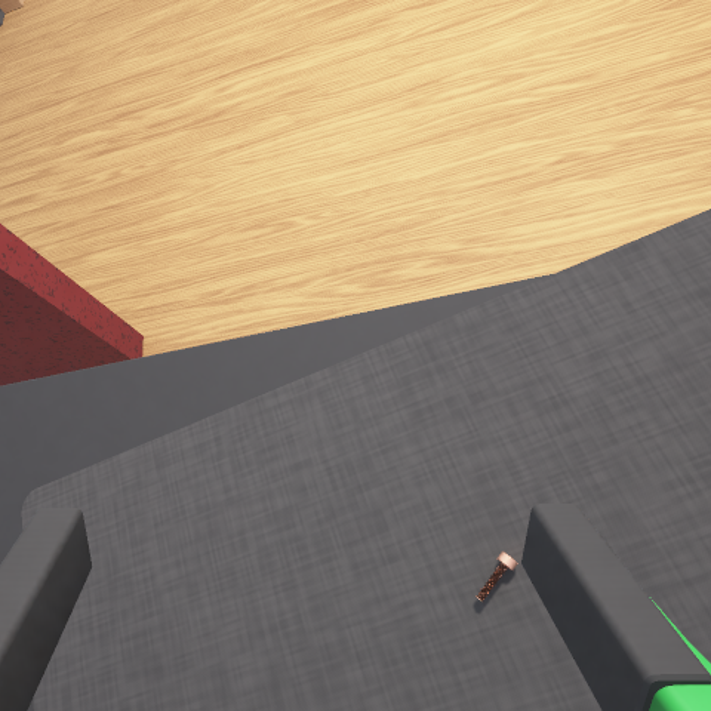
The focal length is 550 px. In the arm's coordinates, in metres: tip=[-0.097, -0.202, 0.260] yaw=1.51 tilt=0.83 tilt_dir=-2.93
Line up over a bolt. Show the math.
Bolt: pixel (491, 582)
Going straight down, the gripper lands at: (417, 576)
Gap right in the image ≈ 0.039 m
Gap up in the image ≈ -0.005 m
Image right, in the arm's axes = (cos(yaw), sin(yaw)) = (cos(1.51), sin(1.51)) = (0.061, 0.998)
Image up, in the arm's axes = (-sin(yaw), cos(yaw)) = (-0.998, 0.061)
Move = gap right × image right + gap up × image up = 0.039 × (0.061, 0.998) + (-0.005) × (-0.998, 0.061) = (0.007, 0.039) m
Target = tip + move = (-0.097, -0.202) + (0.007, 0.039) = (-0.090, -0.163) m
Length of the move = √(0.007² + 0.039²) = 0.040 m
Already lined up (within 0.02 m)? 0.040 ≥ 0.02, so no
